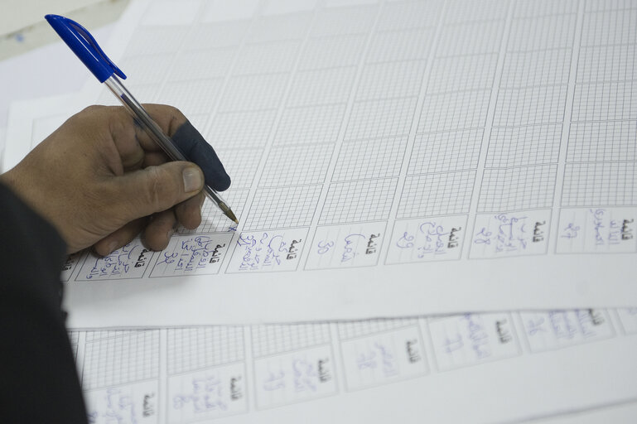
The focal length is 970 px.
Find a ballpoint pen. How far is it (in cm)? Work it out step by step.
Pixel: (123, 94)
Edges: (55, 15), (237, 222)
Span in pixels = √((237 - 55)² + (222 - 15)²) = 276 px
Physical span ≈ 14.2 cm
Distance from the camera = focal length × physical span / span in pixels = 970 × 14.2 / 276 = 49.9 cm
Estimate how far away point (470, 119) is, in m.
0.530
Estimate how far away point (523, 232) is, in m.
0.462
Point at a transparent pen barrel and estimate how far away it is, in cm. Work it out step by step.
Pixel: (156, 132)
Edges: (108, 79), (227, 209)
Span in pixels = √((227 - 108)² + (209 - 79)²) = 176 px
Physical span ≈ 9.3 cm
Distance from the camera = focal length × physical span / span in pixels = 970 × 9.3 / 176 = 51.3 cm
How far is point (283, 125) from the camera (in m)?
0.567
